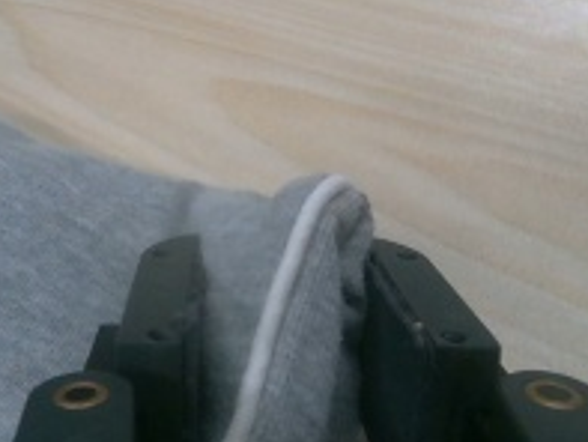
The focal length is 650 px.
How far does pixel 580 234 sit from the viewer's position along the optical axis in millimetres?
130

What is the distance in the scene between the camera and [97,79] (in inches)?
6.80

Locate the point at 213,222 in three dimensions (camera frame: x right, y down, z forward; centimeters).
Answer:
(-1.5, 0.0, 12.1)

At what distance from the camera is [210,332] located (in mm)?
89

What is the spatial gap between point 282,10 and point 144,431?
0.132m

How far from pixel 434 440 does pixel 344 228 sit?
0.035 meters

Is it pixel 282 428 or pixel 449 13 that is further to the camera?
pixel 449 13

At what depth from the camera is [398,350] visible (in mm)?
80

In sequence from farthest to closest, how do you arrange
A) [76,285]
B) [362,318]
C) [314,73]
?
[314,73] > [76,285] > [362,318]

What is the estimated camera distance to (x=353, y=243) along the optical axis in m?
0.099

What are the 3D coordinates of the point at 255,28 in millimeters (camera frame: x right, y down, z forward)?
(-11, -51, 173)

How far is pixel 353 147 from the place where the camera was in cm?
14.8

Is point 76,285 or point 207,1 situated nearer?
point 76,285

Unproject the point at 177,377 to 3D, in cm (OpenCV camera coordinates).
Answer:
(-1.3, 1.8, 7.1)

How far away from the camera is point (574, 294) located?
0.124 metres

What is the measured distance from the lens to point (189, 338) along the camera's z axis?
0.253 feet

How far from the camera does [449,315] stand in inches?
3.07

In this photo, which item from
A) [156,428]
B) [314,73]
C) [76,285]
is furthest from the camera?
[314,73]

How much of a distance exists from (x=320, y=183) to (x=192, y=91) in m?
0.077

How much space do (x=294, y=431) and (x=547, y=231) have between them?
7.6cm

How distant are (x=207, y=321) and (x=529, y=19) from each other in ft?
0.373

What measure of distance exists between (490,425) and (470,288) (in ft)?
0.199

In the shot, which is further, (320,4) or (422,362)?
(320,4)
